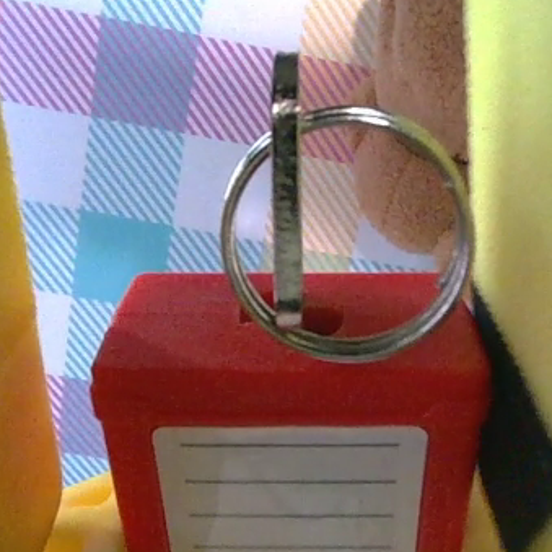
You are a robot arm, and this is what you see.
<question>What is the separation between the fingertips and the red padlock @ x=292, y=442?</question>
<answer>About 3.7 centimeters.</answer>
